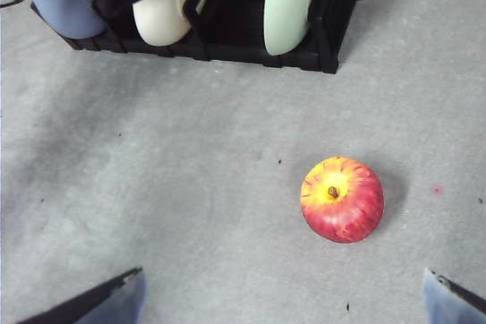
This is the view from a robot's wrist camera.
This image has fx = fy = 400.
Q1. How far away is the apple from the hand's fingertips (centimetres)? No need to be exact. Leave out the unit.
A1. 20

